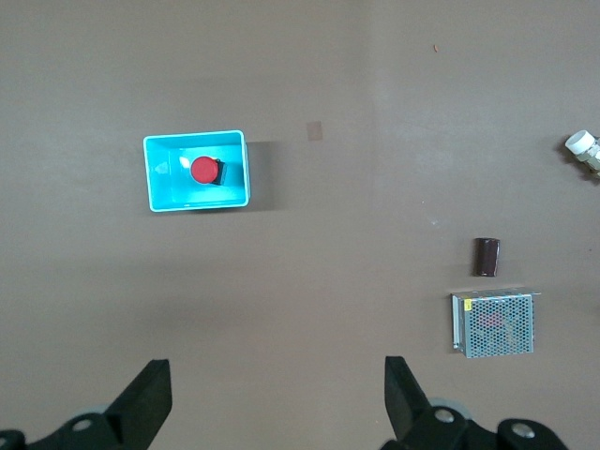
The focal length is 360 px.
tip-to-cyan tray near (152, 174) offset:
left: 8 inches, up: 4 inches, forward: 15 inches
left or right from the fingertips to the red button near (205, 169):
left
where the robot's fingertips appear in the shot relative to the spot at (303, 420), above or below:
above
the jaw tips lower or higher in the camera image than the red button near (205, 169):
lower
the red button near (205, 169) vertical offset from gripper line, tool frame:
up: 5 inches
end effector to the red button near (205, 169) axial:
14 inches
